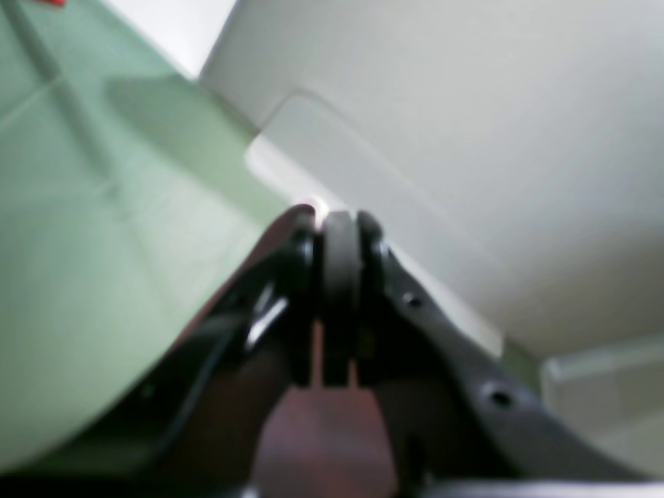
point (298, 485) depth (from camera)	401 millimetres.
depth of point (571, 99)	462 millimetres.
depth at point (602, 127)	476 millimetres.
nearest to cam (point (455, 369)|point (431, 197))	Point (455, 369).
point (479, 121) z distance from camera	500 millimetres.
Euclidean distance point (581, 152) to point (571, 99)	72 millimetres.
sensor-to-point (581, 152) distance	501 millimetres.
